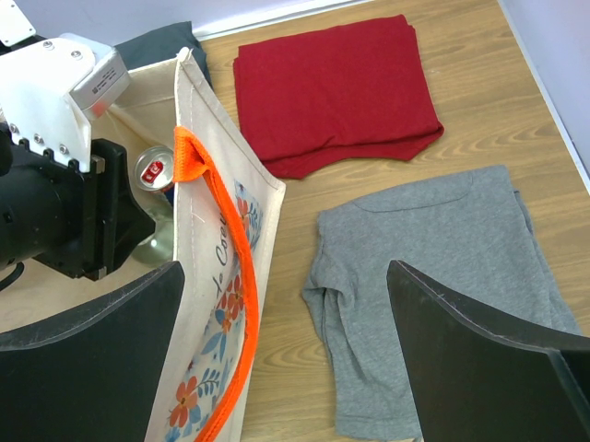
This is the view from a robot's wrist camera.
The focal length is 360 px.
Give the distance from the end effector fingertips to the red cloth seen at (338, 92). (Unit: cm) Format: JSON
Answer:
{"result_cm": 42.2}
Lateral offset direction of the grey shirt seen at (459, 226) relative to the TCP: left or right? Format: JSON
Answer:
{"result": "right"}
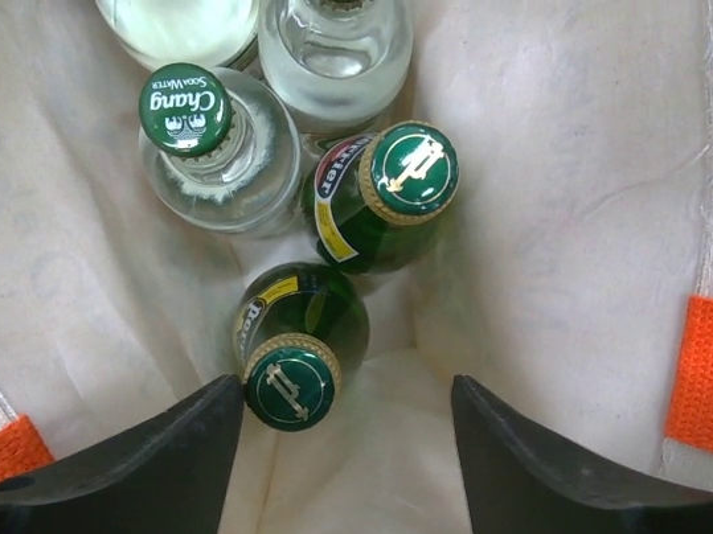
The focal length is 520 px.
Give the distance from the end effector fingertips to the green cap seen at (185, 105). (Unit: cm) Format: JSON
Answer:
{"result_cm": 9.5}
Lateral offset direction of the green-and-gold cap seen at (291, 386) relative to the TCP: left or right? Format: JSON
Answer:
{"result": "left"}
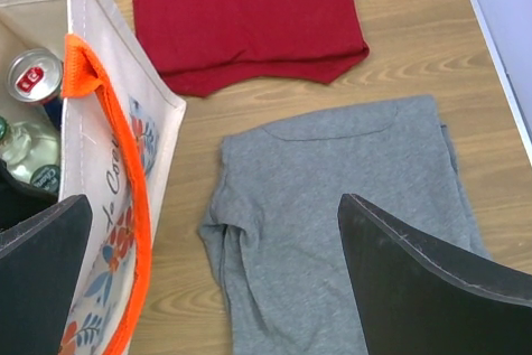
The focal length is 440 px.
Give the distance from the end effector fingertips to the can seen at (36, 69). (Unit: cm) Format: JSON
Answer:
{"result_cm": 29.9}
Lateral offset direction of the dark blue-grey cloth seen at (269, 234) relative to the TCP: left or right? Format: JSON
Answer:
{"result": "right"}
